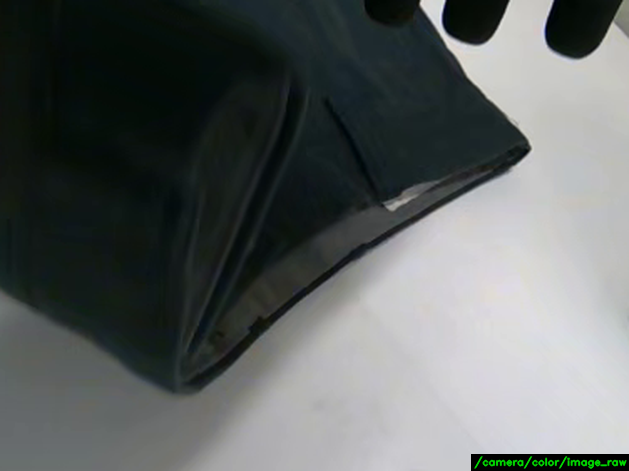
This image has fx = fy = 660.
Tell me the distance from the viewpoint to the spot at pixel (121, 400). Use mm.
197mm
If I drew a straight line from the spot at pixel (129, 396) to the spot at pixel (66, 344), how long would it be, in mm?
24mm
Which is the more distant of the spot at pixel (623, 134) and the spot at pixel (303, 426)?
the spot at pixel (623, 134)
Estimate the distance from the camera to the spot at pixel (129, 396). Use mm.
199mm
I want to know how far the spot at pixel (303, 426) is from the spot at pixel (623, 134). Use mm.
397mm
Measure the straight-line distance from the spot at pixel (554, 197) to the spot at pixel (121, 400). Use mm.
291mm
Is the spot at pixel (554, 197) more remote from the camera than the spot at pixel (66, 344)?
yes
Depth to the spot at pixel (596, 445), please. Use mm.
303mm
